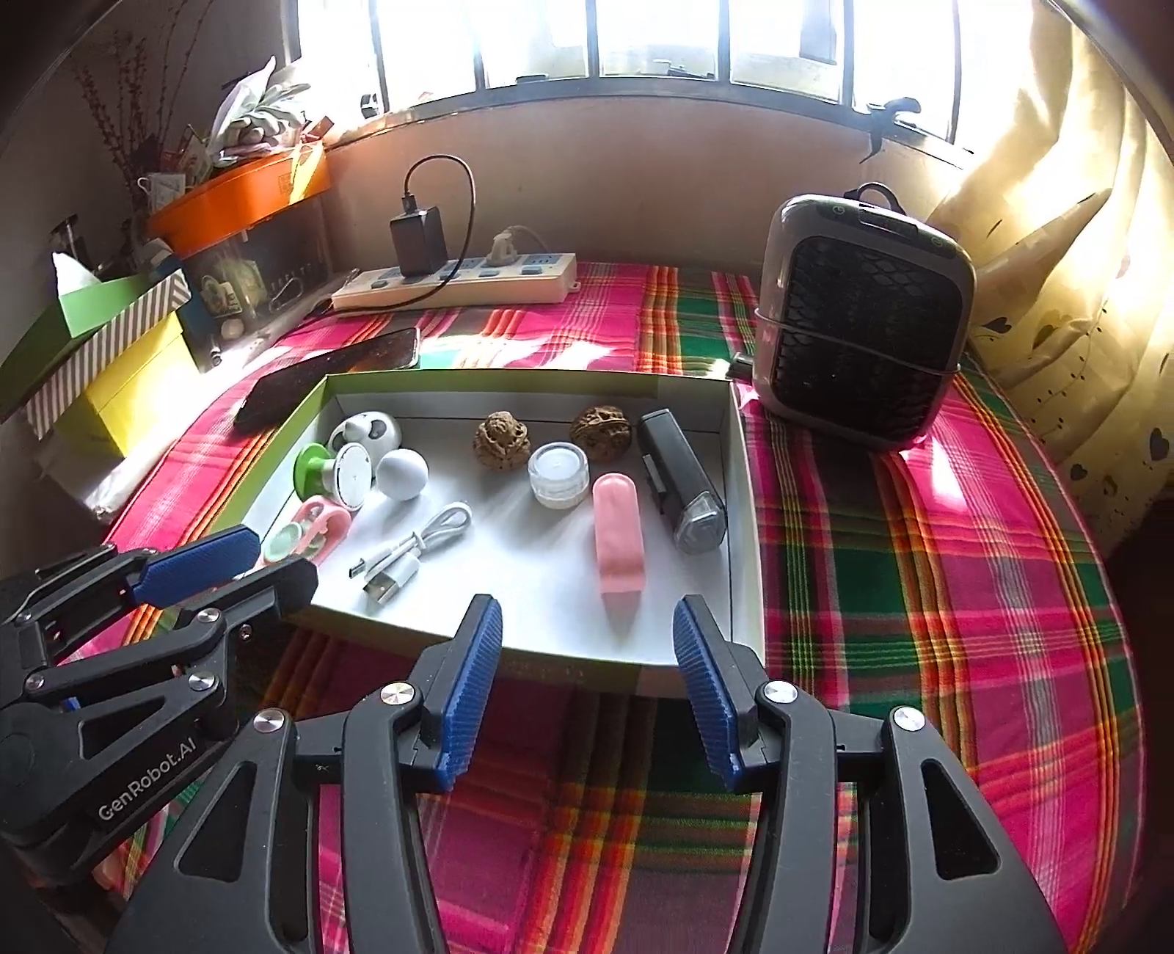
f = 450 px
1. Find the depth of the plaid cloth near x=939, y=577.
16.6 cm
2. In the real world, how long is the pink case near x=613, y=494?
4.8 cm
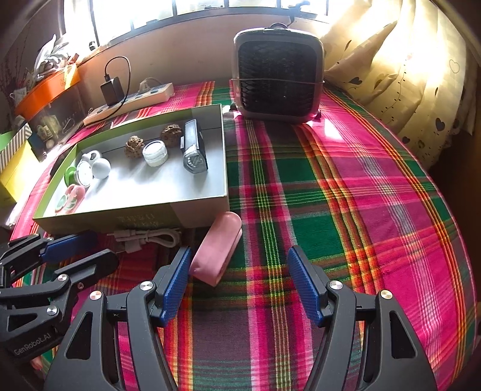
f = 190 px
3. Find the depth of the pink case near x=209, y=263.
10.4 cm
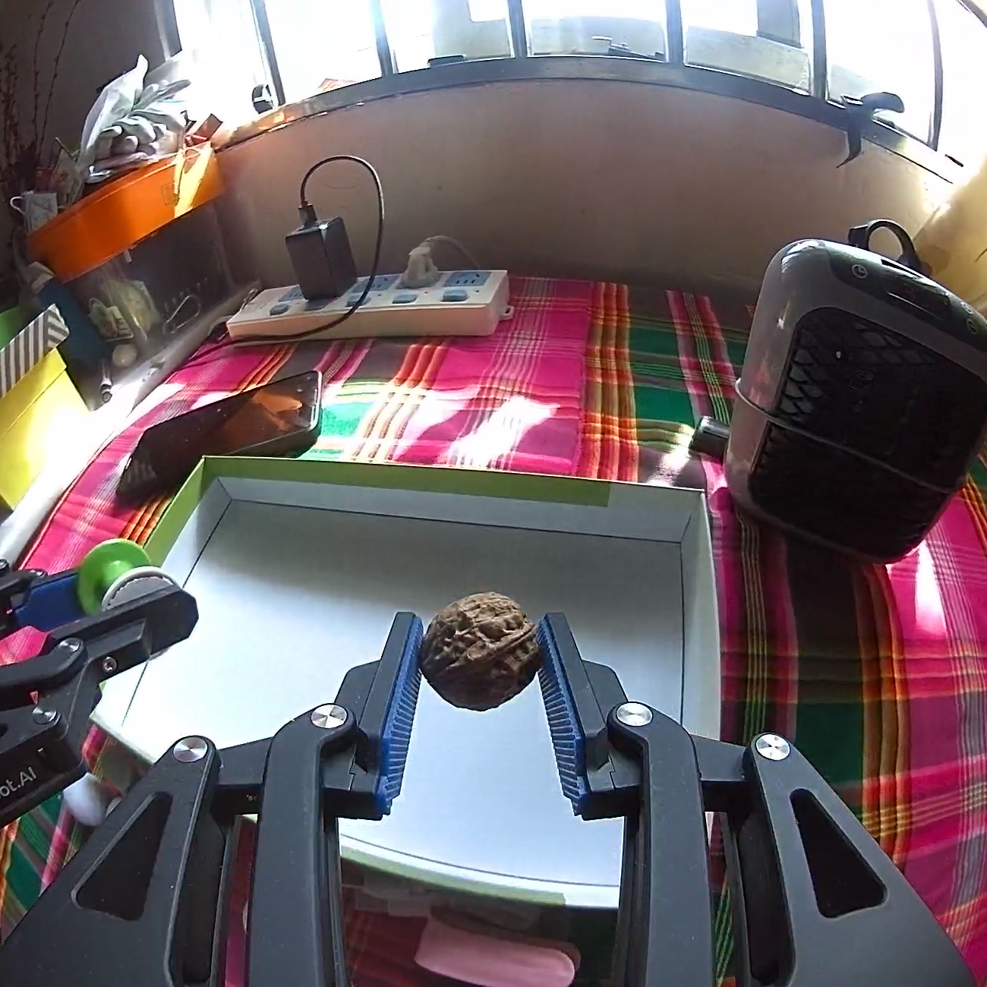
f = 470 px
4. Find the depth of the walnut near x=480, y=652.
10.3 cm
